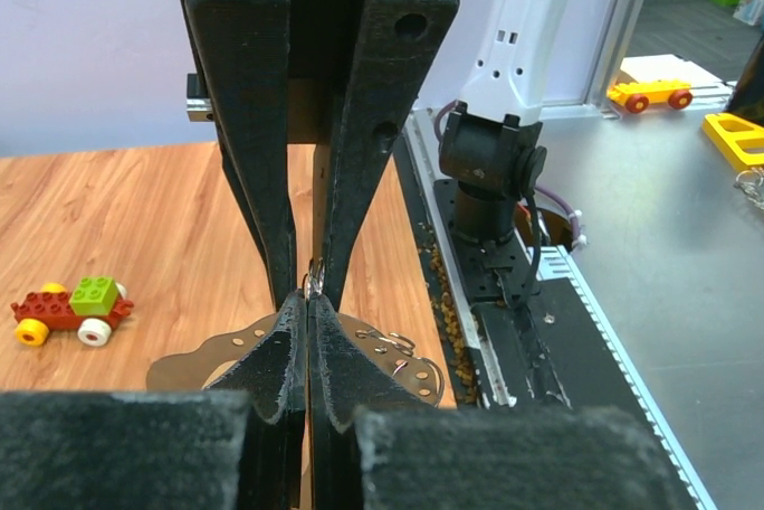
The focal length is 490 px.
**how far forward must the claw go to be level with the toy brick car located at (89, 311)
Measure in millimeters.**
151 millimeters

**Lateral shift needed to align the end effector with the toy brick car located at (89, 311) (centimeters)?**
left: 20.6 centimeters

